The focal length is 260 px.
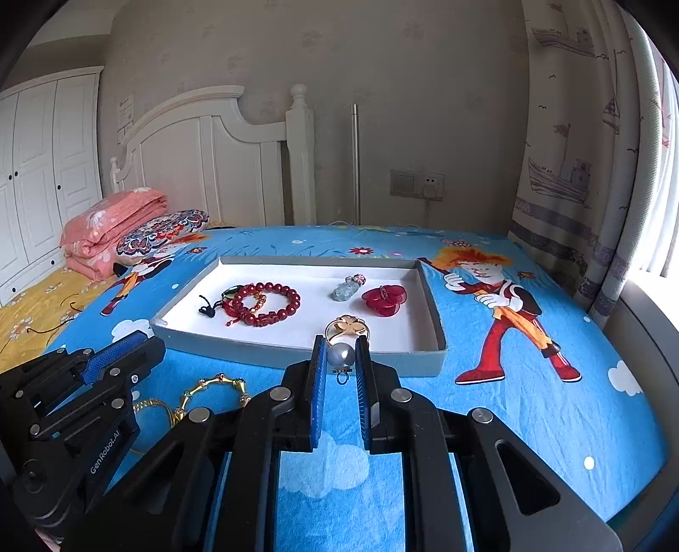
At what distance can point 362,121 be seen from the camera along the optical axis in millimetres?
739

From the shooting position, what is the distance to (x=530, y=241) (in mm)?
463

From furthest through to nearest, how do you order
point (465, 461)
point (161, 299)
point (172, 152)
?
point (172, 152), point (161, 299), point (465, 461)

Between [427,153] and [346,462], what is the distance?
0.83 metres

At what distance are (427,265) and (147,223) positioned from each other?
0.97 metres

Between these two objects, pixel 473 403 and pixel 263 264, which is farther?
pixel 263 264

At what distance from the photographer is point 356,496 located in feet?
0.40

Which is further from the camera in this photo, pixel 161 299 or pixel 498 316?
pixel 161 299

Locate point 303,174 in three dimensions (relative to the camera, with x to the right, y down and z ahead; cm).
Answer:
(-12.7, -35.3, 81.8)

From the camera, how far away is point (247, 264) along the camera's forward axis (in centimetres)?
36.5

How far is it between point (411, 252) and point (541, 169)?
14.53 inches

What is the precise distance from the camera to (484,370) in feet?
0.68

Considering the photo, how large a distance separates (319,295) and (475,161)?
700mm

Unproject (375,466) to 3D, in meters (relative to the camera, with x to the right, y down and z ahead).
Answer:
(0.022, 0.122, 0.140)

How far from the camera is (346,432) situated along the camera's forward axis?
0.17 metres

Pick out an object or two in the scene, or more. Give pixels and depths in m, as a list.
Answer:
- grey tray (296,350): 0.201 m
- pearl pendant (340,356): 0.110 m

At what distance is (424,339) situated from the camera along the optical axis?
242 millimetres

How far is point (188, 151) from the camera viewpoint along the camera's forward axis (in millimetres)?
929
